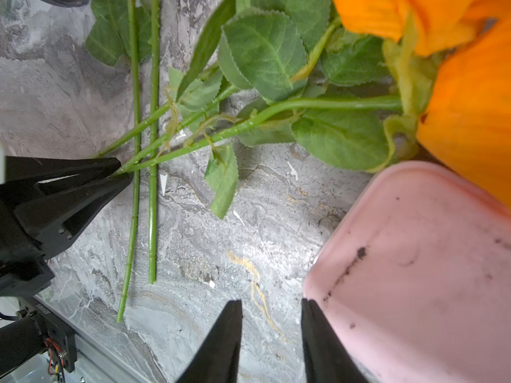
> Need to know: does aligning with the orange rose seen at column 496, row 109 require a leftward move of the jaws?
no
> How far into the scene is the orange rose seen at column 496, row 109, counting from the camera?
0.057 m
> how far up or down should you move the gripper, in its own frame, to line up on the orange rose seen at column 496, row 109?
up: 0.080 m
